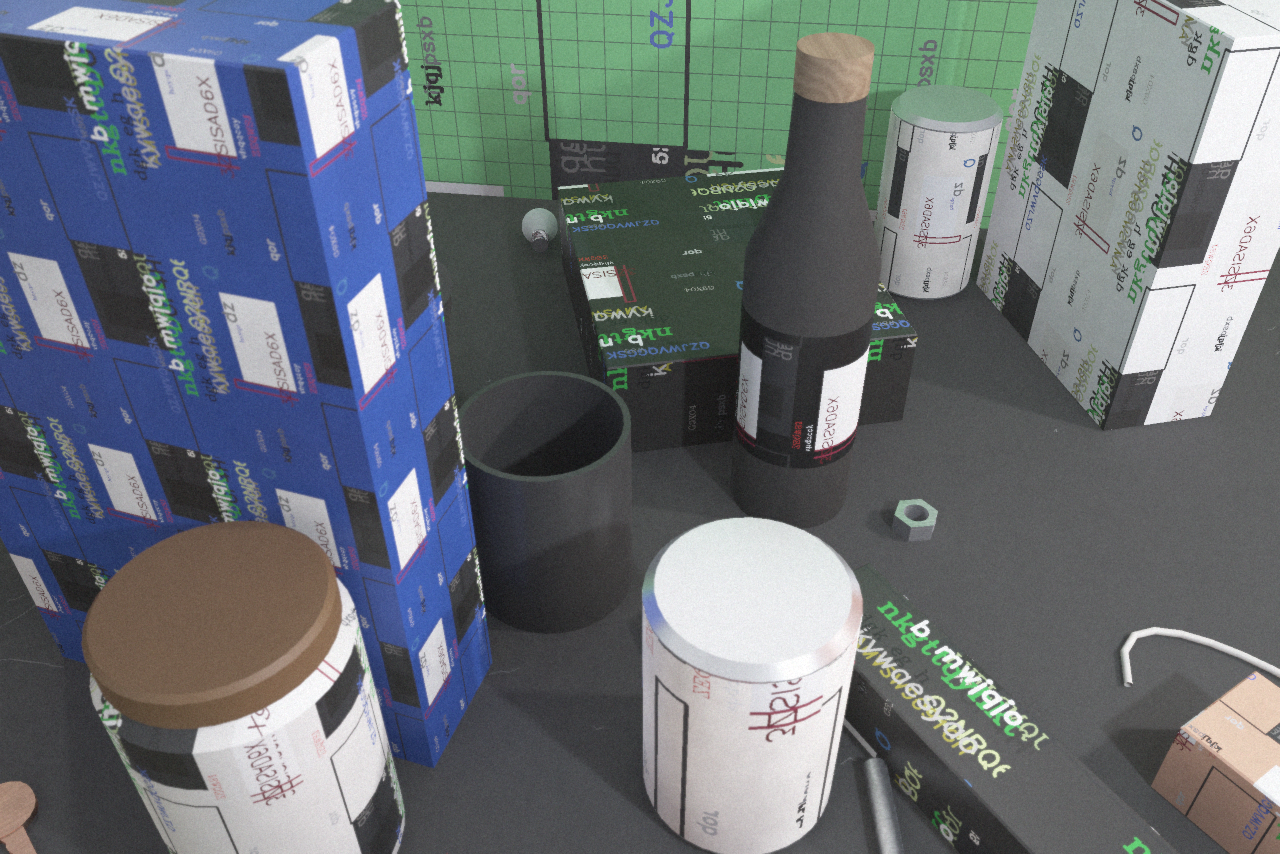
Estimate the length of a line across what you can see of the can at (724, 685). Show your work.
Actual size ~ 7.0 cm
Opposite edges: (643, 685), (849, 685)
Apparent size = 849 - 643 = 206 px
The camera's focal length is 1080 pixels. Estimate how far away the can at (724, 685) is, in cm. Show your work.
Depth = focal length * actual size / apparent size = 1080 * 7.0 / 206 = 36.7 cm
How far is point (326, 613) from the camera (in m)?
0.32
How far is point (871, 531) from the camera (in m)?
0.54
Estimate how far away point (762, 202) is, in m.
0.69
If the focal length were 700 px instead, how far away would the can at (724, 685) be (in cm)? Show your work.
Depth = focal length * actual size / apparent size = 700 * 7.0 / 206 = 23.8 cm
